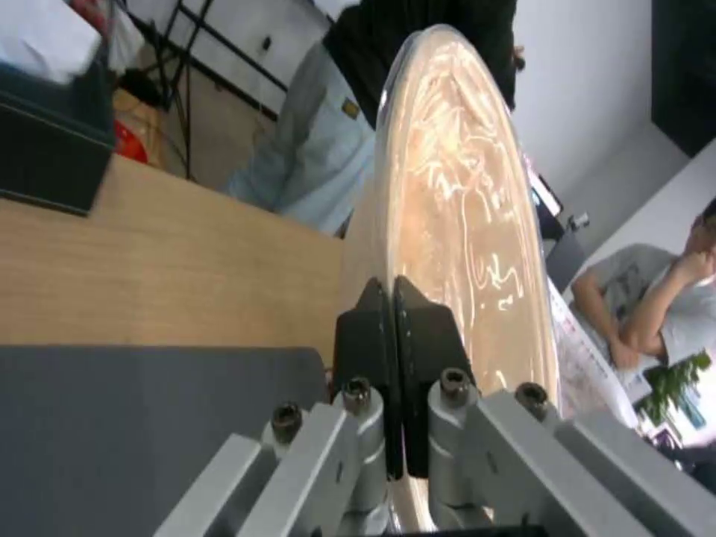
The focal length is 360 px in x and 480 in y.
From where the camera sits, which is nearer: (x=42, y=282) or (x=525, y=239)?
(x=525, y=239)

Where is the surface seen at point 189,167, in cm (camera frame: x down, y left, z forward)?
(-37.3, 80.4, 173.4)

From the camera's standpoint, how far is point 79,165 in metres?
0.376

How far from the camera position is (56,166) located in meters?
0.366

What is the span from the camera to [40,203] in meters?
0.384

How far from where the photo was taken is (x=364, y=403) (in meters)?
0.095

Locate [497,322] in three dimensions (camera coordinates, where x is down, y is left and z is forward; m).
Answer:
(0.024, -0.086, 0.220)

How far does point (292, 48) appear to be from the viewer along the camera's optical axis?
2698 millimetres

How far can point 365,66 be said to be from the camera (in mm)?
985

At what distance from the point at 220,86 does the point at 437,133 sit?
265.9 centimetres

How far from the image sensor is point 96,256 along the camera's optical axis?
0.403m

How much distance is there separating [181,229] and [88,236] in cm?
12.0

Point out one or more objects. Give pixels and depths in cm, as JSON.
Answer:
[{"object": "bowl", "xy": [462, 223], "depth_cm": 21.9}]

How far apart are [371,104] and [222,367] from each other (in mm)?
737

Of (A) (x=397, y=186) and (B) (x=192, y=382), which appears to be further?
(B) (x=192, y=382)

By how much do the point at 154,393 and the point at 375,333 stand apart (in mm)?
340

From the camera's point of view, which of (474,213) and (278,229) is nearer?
(474,213)

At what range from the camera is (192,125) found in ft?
6.656
